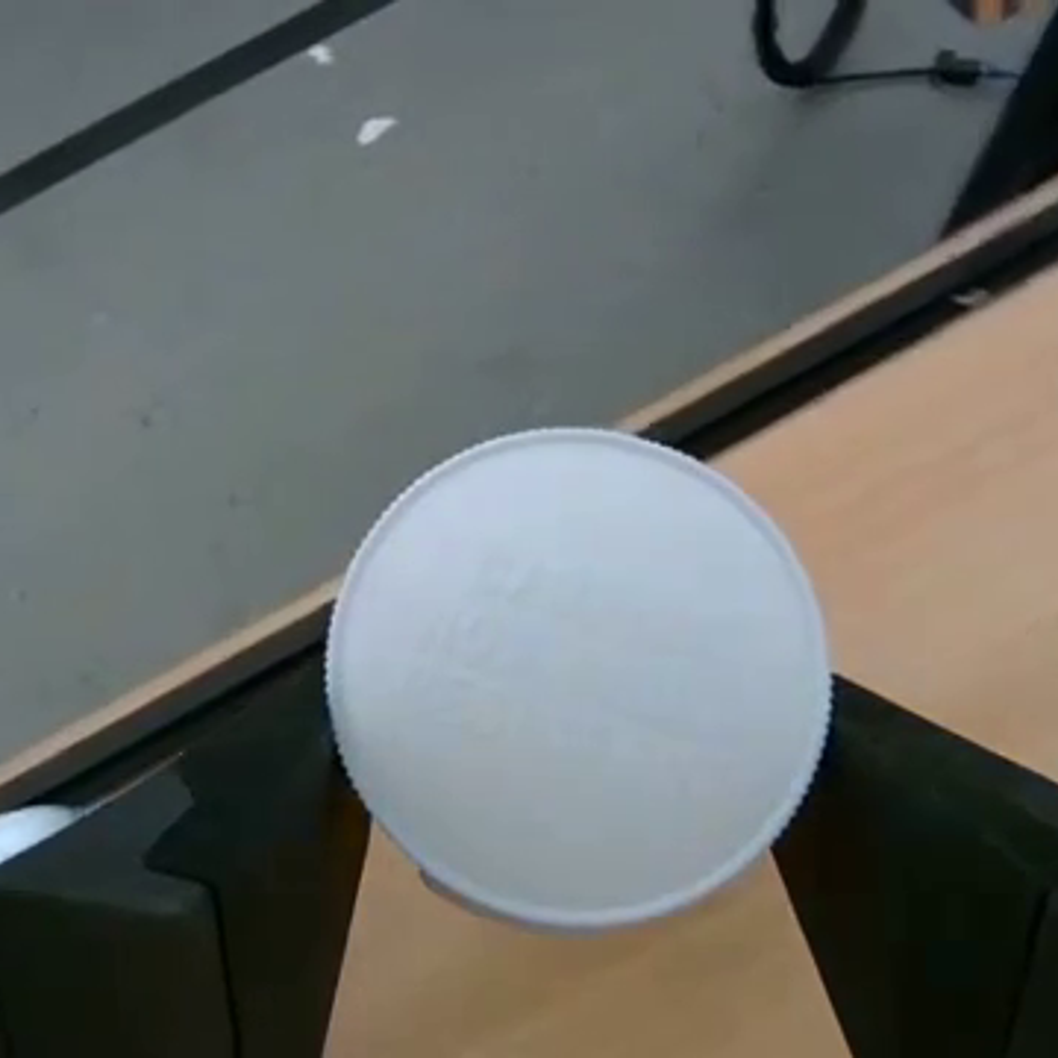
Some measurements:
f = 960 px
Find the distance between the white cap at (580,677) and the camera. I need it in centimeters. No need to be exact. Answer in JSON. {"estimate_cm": 8}
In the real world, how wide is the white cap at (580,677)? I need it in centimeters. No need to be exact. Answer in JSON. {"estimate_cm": 4}
